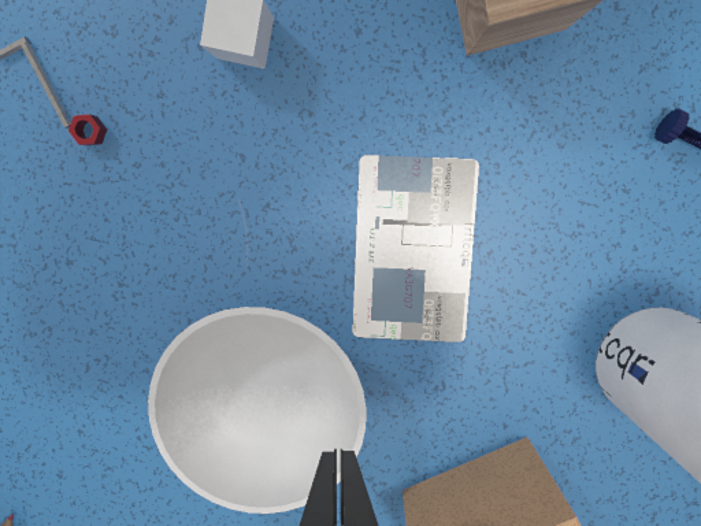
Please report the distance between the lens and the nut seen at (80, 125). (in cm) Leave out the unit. 22.2
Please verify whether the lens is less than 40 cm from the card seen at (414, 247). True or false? True
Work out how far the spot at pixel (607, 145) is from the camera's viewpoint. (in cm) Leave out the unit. 21.7
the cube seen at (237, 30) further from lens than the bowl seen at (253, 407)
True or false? False
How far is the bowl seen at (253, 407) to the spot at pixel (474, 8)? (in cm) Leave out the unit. 20.0
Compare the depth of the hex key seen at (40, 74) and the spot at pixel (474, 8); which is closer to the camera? spot at pixel (474, 8)
